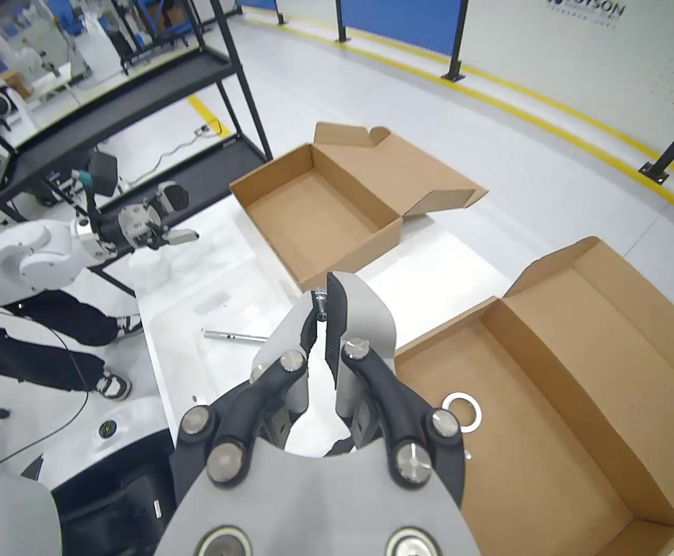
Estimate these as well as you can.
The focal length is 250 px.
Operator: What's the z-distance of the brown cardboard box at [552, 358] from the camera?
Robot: Approximately 11.6 inches
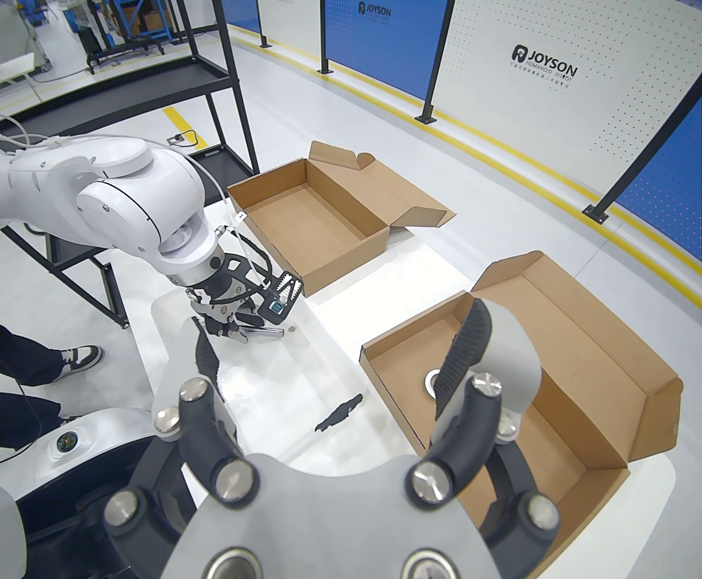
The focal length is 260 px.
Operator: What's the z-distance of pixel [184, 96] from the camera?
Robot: Approximately 29.2 inches
